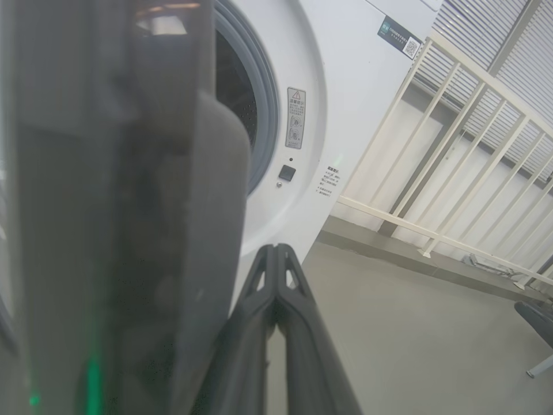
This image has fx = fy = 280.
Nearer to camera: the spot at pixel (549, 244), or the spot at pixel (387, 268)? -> the spot at pixel (387, 268)
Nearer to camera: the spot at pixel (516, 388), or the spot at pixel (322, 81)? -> the spot at pixel (322, 81)
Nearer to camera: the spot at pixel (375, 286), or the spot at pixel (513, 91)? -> the spot at pixel (375, 286)
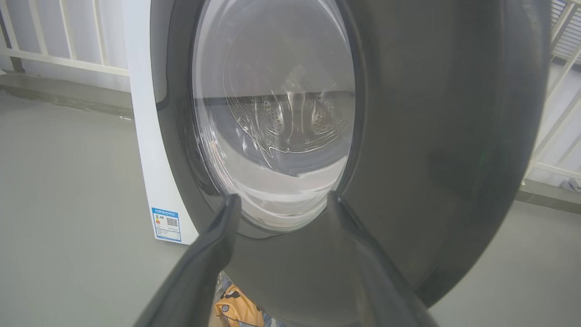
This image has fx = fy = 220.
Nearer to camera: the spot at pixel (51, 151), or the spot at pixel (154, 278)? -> the spot at pixel (154, 278)
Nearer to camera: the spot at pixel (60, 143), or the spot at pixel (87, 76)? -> the spot at pixel (60, 143)
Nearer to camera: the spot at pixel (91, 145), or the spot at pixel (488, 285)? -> the spot at pixel (488, 285)
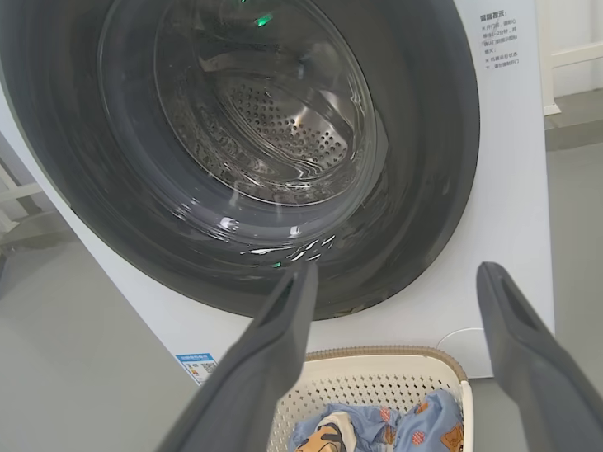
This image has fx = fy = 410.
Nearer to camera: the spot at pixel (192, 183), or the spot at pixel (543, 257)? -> the spot at pixel (543, 257)
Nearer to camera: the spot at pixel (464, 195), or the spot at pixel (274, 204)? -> the spot at pixel (464, 195)
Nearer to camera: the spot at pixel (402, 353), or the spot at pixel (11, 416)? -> the spot at pixel (402, 353)
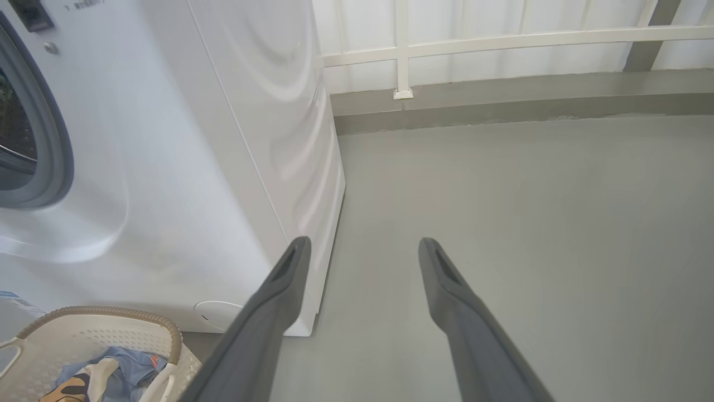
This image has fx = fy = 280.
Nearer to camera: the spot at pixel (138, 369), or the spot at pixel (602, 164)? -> the spot at pixel (138, 369)
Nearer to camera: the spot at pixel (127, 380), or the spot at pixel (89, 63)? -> the spot at pixel (89, 63)
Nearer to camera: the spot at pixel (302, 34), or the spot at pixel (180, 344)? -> the spot at pixel (180, 344)
